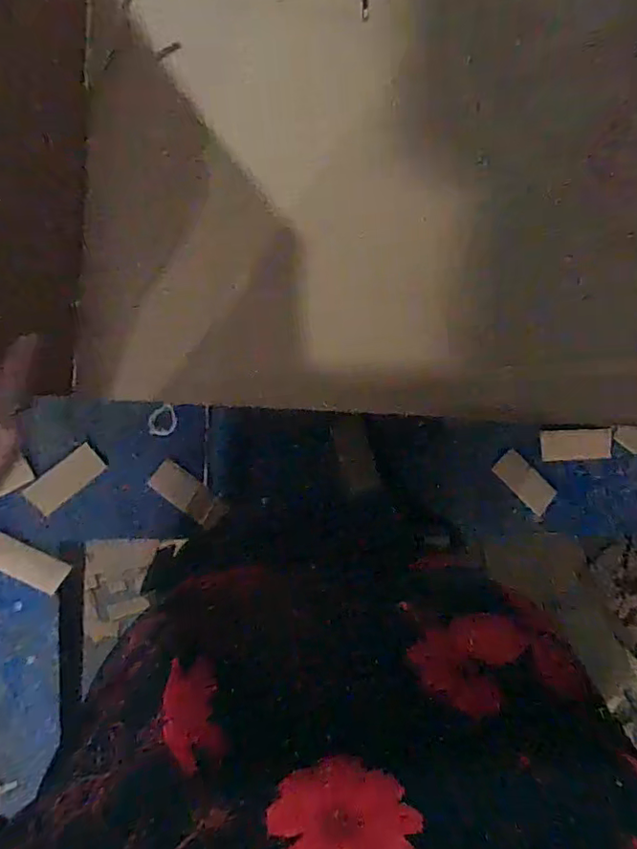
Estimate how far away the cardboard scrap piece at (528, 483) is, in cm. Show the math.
Endpoints: (501, 457), (549, 506)
True size ~ 7.7 cm
Size in the image = sqrt((549 - 501)**2 + (506 - 457)**2) = 69 px
Focal length ~ 540 px
Distance from the camera = focal length * true size / size in the image = 540 * 7.7 / 69 = 60.3 cm
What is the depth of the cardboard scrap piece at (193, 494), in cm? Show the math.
Endpoints: (156, 470), (219, 520)
True size ~ 8.7 cm
Size in the image = sqrt((219 - 156)**2 + (520 - 470)**2) = 80 px
Distance from the camera = focal length * true size / size in the image = 540 * 8.7 / 80 = 58.7 cm
